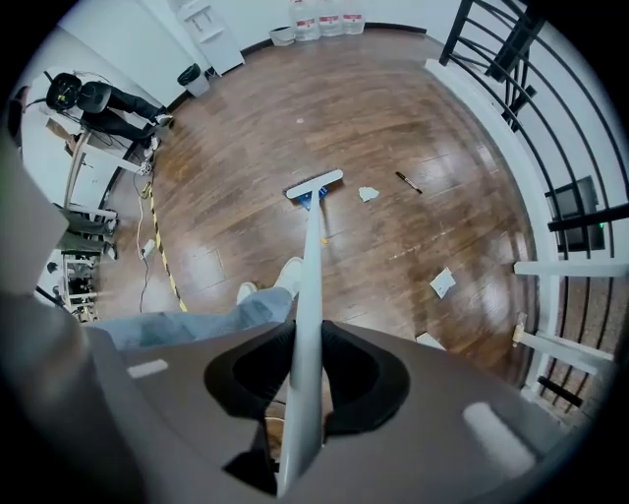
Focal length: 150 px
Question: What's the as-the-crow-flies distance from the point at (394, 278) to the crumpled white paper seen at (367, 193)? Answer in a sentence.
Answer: My estimate is 0.357 meters.

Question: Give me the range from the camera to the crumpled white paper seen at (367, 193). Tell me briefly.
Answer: Looks like 0.566 meters.

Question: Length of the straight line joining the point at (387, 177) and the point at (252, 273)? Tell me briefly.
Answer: About 0.719 meters.

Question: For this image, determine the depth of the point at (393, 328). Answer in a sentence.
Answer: The depth is 0.520 meters.

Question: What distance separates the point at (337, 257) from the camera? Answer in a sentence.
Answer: The depth is 0.573 meters.

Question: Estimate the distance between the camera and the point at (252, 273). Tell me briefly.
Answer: Around 0.627 meters.

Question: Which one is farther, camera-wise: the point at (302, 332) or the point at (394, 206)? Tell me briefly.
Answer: Farther: the point at (394, 206)

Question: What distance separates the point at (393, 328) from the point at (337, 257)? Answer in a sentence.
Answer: I get 0.378 meters.

